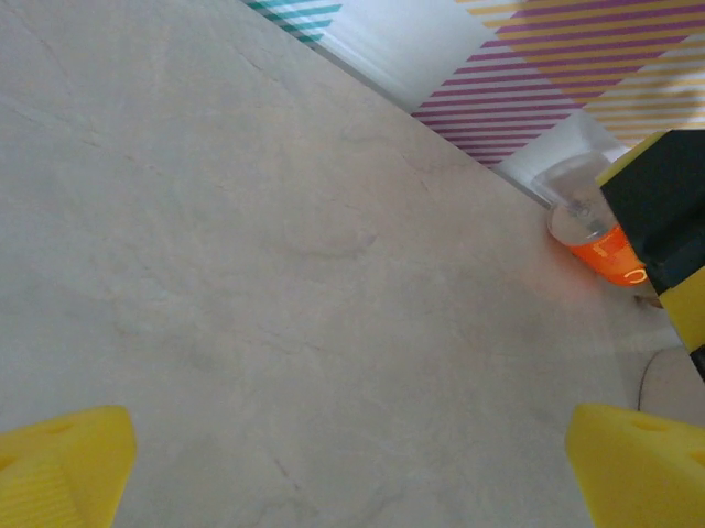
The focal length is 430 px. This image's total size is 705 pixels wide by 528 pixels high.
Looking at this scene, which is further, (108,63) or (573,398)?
(573,398)

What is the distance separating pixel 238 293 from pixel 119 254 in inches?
2.14

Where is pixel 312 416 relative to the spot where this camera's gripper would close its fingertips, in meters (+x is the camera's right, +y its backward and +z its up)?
(-0.017, -0.114, -0.037)

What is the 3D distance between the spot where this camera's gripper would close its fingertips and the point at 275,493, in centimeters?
11.8

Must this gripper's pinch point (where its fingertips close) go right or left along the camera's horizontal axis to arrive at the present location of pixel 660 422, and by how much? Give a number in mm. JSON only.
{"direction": "right", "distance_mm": 58}

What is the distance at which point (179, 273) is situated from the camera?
19.7cm

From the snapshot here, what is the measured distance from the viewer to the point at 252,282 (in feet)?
0.702

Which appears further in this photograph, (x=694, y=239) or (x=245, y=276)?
(x=245, y=276)

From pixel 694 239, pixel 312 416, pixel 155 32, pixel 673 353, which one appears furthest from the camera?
pixel 673 353

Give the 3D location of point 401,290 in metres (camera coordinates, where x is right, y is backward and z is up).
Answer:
(0.033, -0.262, -0.015)

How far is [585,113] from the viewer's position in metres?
0.307

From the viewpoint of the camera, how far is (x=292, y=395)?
0.674 ft

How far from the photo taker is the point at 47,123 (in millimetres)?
188

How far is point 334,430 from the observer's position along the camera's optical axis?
0.689ft

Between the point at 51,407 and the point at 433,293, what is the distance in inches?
8.07

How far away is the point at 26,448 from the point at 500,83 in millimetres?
320

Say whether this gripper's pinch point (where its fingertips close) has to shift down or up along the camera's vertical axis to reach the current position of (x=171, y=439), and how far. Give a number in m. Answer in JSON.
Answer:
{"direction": "down", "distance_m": 0.035}

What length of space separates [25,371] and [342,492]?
5.56 inches

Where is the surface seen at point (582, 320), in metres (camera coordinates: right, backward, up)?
(0.193, -0.352, -0.045)

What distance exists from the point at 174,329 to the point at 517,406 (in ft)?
0.715

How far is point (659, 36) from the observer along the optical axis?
25.5 cm

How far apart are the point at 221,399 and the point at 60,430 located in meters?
0.115

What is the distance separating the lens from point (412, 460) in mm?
227

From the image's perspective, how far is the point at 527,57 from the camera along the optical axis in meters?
0.280

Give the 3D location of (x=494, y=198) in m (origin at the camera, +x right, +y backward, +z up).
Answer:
(0.118, -0.344, 0.053)

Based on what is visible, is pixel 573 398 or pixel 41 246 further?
pixel 573 398

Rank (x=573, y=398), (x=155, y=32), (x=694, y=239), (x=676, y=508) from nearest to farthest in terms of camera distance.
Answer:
(x=676, y=508) → (x=694, y=239) → (x=155, y=32) → (x=573, y=398)
